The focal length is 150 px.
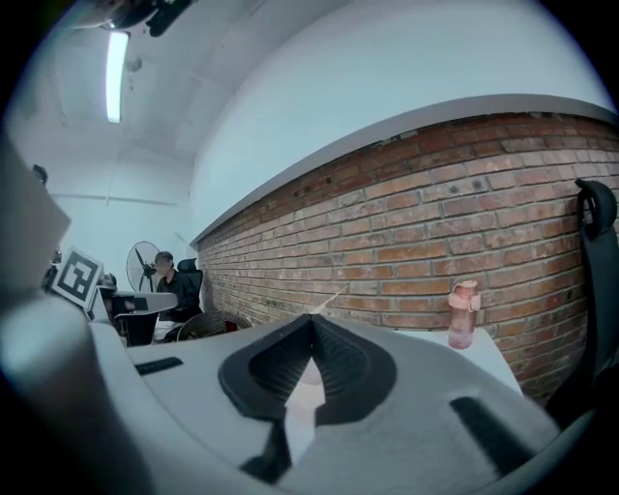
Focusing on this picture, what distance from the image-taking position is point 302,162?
551 mm

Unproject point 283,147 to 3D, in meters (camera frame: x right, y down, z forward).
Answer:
(-0.125, -0.439, 0.593)

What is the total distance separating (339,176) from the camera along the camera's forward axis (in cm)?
58.1

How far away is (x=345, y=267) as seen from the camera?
0.561m

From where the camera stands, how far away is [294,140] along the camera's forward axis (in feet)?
1.815

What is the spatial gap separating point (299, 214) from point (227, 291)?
111.1 centimetres

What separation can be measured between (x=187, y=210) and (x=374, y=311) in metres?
3.158

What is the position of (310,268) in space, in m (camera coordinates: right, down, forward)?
(0.000, 0.118, 0.665)

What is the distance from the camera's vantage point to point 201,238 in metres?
1.762

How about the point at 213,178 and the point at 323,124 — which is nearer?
the point at 323,124

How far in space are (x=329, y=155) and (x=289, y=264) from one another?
54.1 cm

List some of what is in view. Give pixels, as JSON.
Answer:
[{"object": "bottle", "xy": [464, 313]}]

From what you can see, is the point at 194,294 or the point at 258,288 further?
the point at 194,294

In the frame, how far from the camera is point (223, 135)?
1185mm

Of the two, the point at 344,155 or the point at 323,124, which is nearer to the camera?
the point at 323,124

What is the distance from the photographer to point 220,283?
139.1 centimetres

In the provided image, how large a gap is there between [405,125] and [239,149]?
41.07 inches

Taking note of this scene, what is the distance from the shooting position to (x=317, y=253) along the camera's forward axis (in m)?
0.644
